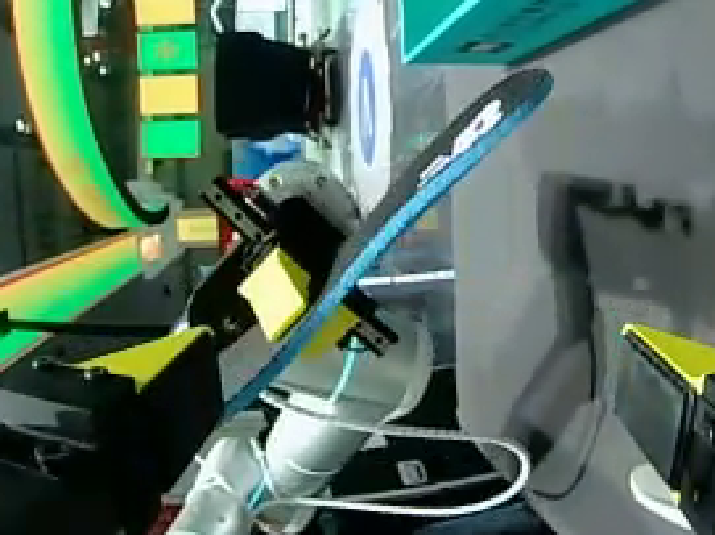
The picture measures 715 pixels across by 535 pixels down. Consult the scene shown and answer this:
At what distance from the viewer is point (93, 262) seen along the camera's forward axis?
7669 millimetres

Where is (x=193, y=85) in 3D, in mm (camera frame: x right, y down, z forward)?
(-2390, -2497, 7471)

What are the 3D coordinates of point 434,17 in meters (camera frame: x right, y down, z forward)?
(0.095, -0.317, 0.655)

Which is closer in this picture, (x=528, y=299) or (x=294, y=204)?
(x=294, y=204)

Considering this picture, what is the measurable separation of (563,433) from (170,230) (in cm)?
840.9

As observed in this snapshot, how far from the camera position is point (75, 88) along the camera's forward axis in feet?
21.36

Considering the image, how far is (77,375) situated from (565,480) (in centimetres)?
66.3

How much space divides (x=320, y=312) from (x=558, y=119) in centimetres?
47.3

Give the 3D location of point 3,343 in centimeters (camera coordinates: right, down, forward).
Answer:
(-480.0, 131.5, 654.3)

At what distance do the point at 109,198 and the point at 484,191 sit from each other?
302.81 inches

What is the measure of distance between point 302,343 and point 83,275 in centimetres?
850.8

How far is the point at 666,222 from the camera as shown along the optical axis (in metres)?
0.41

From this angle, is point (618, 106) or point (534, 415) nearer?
point (618, 106)

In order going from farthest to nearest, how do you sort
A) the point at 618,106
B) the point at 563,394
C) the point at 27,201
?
the point at 27,201
the point at 563,394
the point at 618,106

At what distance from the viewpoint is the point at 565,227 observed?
58.2 cm

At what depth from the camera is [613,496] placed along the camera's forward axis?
51.4 cm

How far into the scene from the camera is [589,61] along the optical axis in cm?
48.4

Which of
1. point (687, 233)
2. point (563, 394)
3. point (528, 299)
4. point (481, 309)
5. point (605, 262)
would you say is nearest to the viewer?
point (687, 233)

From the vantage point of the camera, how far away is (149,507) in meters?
0.08

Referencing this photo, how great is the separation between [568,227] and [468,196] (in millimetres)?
327

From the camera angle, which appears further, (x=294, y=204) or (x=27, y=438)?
(x=294, y=204)

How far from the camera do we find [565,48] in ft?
1.72

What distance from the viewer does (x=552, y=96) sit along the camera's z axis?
0.57m
